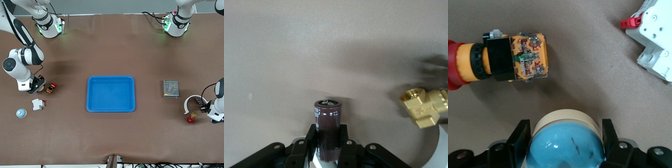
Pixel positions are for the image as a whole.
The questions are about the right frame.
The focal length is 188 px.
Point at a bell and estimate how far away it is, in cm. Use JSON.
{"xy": [567, 146], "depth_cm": 12.1}
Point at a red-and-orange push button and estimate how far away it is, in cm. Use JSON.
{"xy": [495, 61], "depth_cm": 13.2}
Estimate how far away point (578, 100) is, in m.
0.167
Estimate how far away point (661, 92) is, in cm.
16.9
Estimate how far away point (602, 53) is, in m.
0.163
